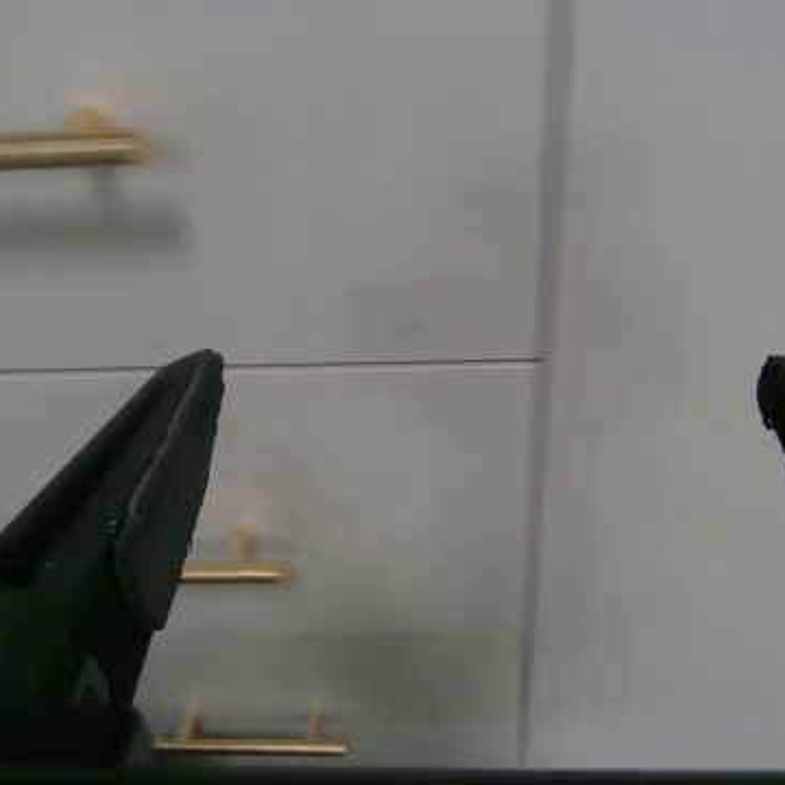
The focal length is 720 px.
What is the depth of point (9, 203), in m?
0.261
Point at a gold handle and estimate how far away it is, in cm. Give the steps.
Location: (240, 570)
Opposite edges: (236, 528), (236, 583)
Apparent span = 583 - 528 = 55 px
Physical span ≈ 3.2 cm
Depth = focal length * physical span / apparent span = 720 * 3.2 / 55 = 41.9 cm
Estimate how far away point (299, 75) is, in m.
0.233
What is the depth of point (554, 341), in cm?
31.3
